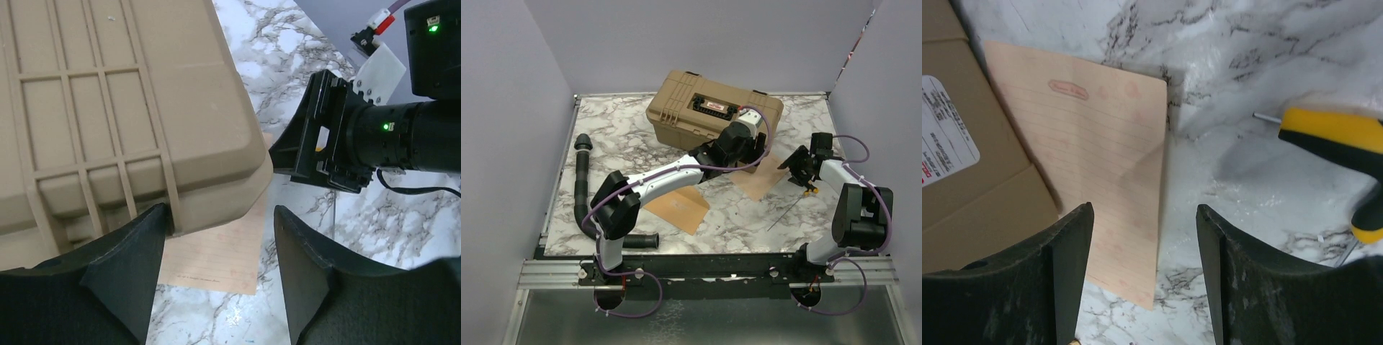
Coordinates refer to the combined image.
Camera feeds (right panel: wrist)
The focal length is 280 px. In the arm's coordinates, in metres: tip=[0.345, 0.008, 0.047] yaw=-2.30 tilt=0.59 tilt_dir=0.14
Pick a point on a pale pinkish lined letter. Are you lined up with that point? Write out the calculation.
Pale pinkish lined letter: pixel (1102, 165)
Going straight down, the gripper lands at: (1170, 182)
Offset right in the picture ≈ -0.051 m
Offset up in the picture ≈ 0.001 m
Picture right, in the arm's axes = (cos(yaw), sin(yaw)) = (cos(-2.30), sin(-2.30)) = (-0.666, -0.746)
Picture up, in the arm's axes = (-sin(yaw), cos(yaw)) = (0.746, -0.666)
Move = offset right × picture right + offset up × picture up = -0.051 × (-0.666, -0.746) + 0.001 × (0.746, -0.666) = (0.035, 0.037) m
Goal = tip + move = (0.345, 0.008) + (0.035, 0.037) = (0.380, 0.045) m
Distance to move = √(0.035² + 0.037²) = 0.051 m
Lined up (within 0.02 m)? 0.051 ≥ 0.02, so no
